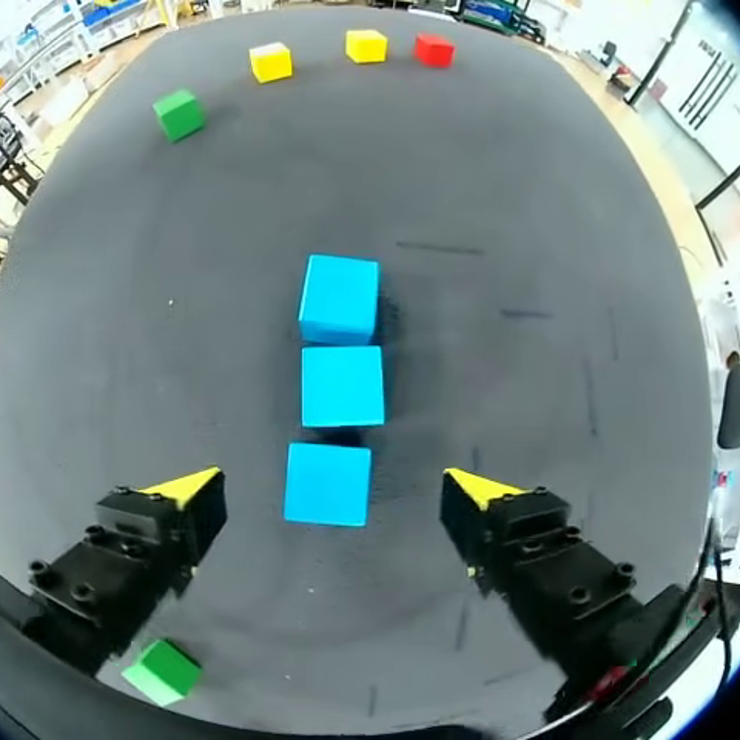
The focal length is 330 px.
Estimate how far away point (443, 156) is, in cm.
18.6
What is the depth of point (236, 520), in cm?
13.2
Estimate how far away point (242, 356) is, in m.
0.150
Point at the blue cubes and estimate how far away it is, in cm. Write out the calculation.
Location: (338, 387)
Edge pixels: (302, 388), (383, 385)
Apparent span = √((383 - 302)² + (388 - 385)²) = 81 px
Physical span ≈ 3.0 cm
Depth = focal length × physical span / apparent span = 330 × 3.0 / 81 = 12.2 cm
